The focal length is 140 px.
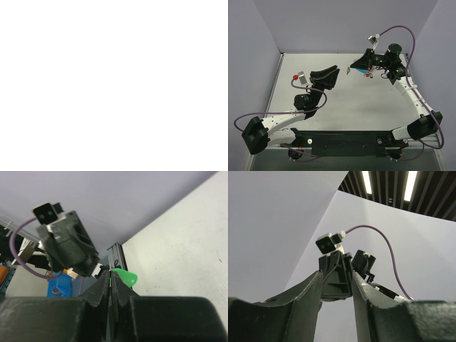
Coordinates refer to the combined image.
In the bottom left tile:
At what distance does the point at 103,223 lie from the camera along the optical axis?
80.6 centimetres

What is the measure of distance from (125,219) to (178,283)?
45.7 cm

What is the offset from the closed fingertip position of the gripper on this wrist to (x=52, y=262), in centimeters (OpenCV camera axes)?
(-9.4, -0.9, 7.1)

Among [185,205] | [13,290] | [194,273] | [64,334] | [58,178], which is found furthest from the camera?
[13,290]

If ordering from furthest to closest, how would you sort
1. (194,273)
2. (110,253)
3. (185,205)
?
(110,253)
(185,205)
(194,273)

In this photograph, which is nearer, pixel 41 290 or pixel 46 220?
pixel 46 220

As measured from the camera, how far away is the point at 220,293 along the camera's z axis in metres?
0.407

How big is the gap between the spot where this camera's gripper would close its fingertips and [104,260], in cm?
77.6

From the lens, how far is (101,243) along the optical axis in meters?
0.905

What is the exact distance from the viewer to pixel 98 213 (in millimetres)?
759

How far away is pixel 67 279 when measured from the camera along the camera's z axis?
3.469 feet

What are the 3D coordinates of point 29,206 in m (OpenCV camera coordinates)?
(-0.415, -0.244, 0.687)

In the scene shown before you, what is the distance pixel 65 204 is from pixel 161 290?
60.2 cm

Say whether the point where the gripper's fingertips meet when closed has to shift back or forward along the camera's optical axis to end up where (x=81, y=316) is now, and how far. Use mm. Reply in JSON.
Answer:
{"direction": "back", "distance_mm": 118}

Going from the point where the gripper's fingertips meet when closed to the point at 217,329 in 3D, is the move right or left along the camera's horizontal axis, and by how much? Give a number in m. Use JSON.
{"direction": "right", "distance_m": 0.025}

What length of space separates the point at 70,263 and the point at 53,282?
954 millimetres

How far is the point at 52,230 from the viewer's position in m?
0.269

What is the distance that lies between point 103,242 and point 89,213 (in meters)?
0.216

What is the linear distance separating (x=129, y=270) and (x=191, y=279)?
0.298m

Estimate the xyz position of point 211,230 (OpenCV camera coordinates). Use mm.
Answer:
(369, -97, 524)

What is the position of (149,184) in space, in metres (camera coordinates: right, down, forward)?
(0.176, -0.349, 0.682)

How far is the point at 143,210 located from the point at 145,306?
0.802 m

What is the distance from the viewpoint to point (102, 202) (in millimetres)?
719

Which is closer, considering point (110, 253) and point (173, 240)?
point (173, 240)

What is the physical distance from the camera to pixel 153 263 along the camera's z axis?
0.636 m

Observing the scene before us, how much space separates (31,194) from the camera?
65.0 cm

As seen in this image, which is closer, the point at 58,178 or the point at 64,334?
the point at 64,334
